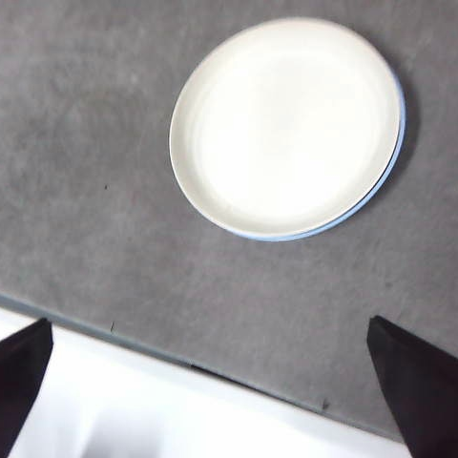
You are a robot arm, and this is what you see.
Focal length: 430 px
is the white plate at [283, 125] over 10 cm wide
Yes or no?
Yes
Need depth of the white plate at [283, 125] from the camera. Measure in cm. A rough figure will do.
40 cm
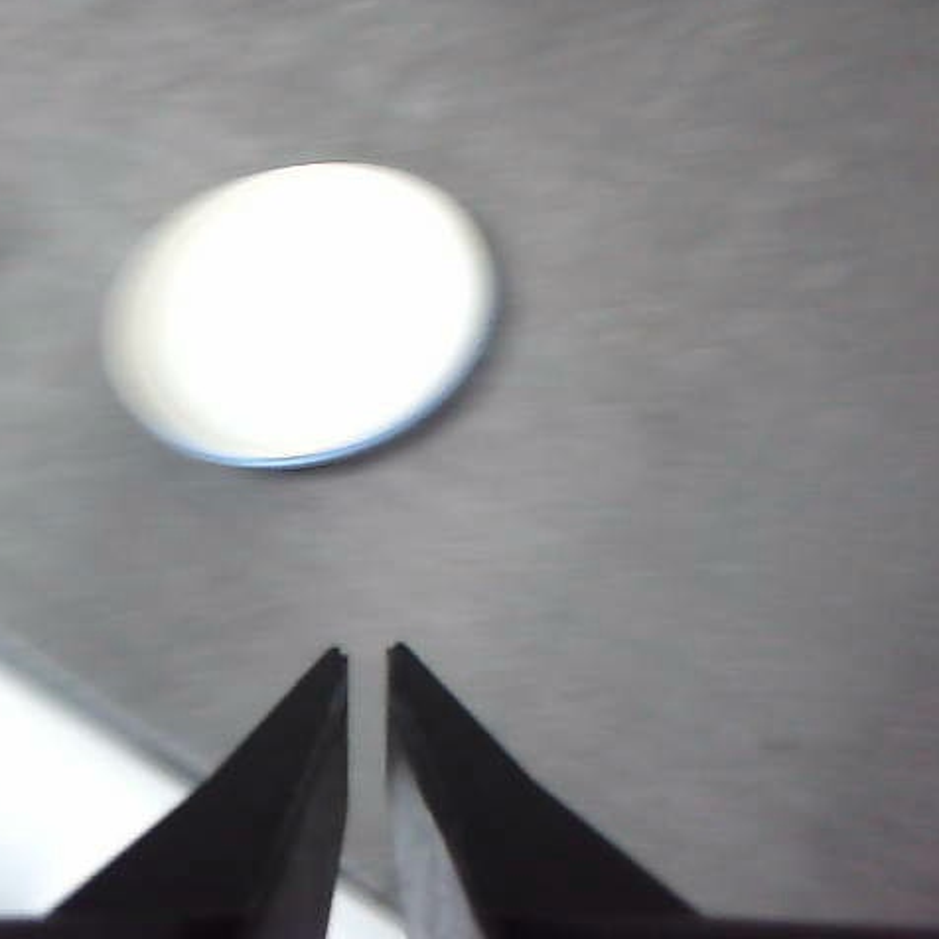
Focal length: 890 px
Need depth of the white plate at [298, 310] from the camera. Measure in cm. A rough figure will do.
52 cm
